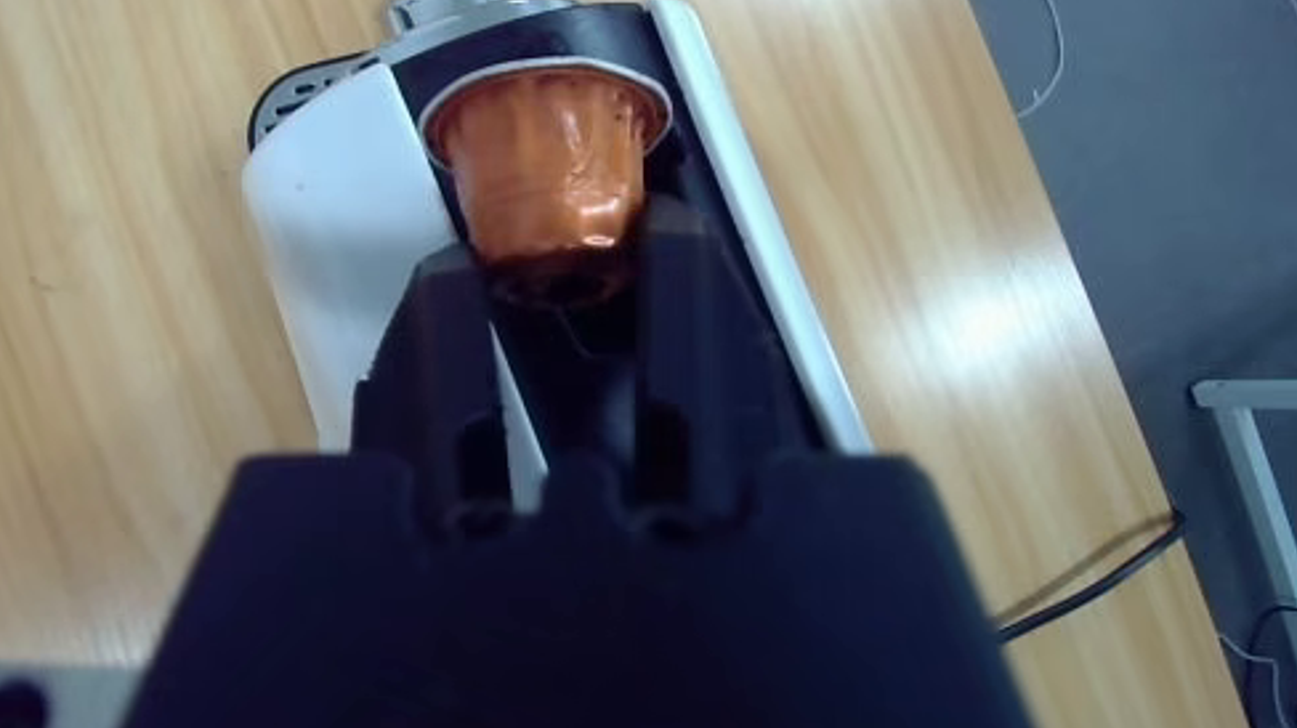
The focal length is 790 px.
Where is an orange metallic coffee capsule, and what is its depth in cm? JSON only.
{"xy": [546, 142], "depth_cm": 11.1}
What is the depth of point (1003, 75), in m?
1.521
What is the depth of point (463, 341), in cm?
9.0
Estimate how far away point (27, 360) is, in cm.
28.8
